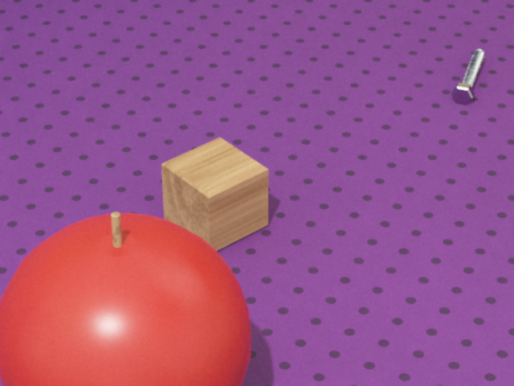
Seen from the camera, the bolt near (x=468, y=80) lies at a depth of 0.573 meters.
The cube near (x=216, y=193) sits 0.475 meters from the camera.
The z-distance from the camera to the surface at (x=17, y=26) is 0.622 meters.
The estimated depth of the surface at (x=212, y=359) from the camera is 0.378 meters.
The distance from the bolt near (x=468, y=80) to the cube near (x=216, y=193) is 0.147 meters.
